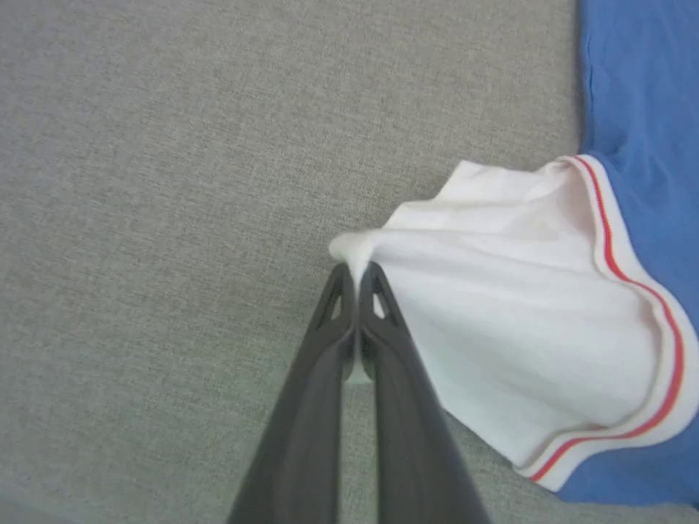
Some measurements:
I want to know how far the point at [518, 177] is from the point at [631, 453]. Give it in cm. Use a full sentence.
The estimated distance from the point at [631, 453] to the point at [518, 177] is 11.9 centimetres.
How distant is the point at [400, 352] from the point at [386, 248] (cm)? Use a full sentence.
Measured in 3D, the distance from the point at [386, 248] to the point at [400, 352] is 4.4 centimetres.
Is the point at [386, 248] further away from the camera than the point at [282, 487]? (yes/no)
yes
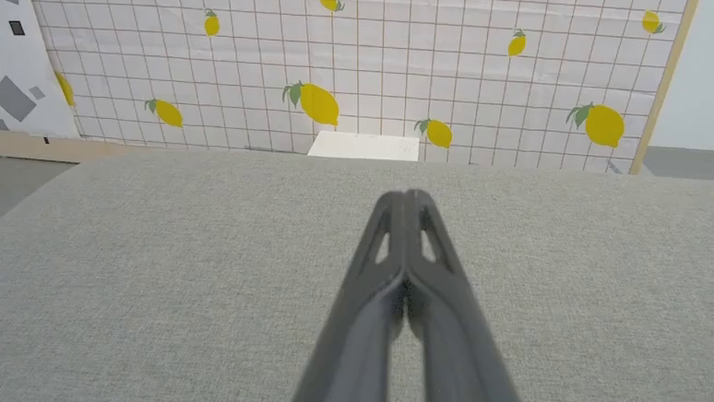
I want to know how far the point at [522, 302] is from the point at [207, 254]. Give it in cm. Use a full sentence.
The estimated distance from the point at [207, 254] to the point at [522, 302] is 21.7 centimetres.
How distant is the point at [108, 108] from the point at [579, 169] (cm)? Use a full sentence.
Measured in 3D, the distance from the point at [579, 169] to the point at [108, 108] is 105.5 centimetres.
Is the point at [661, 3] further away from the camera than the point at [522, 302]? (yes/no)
yes
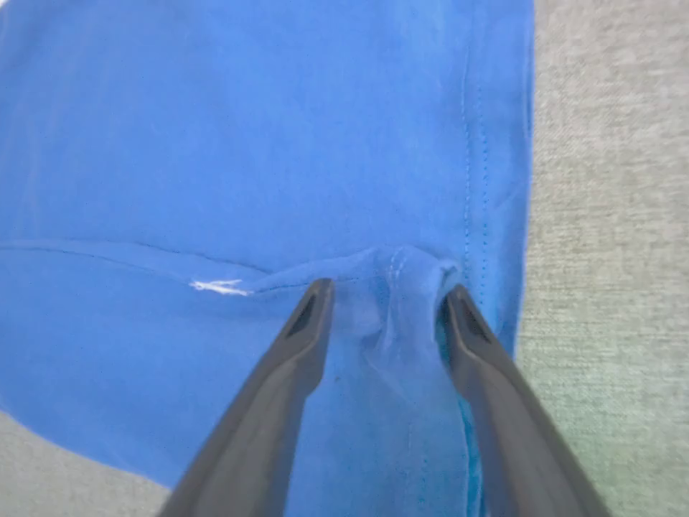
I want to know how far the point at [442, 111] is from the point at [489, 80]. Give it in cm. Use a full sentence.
The estimated distance from the point at [489, 80] to the point at [442, 111] is 1.6 centimetres.
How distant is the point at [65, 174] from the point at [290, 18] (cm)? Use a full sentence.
Measured in 3D, the distance from the point at [290, 18] to the point at [65, 174] is 13.8 centimetres.
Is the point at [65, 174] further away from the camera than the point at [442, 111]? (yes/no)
yes
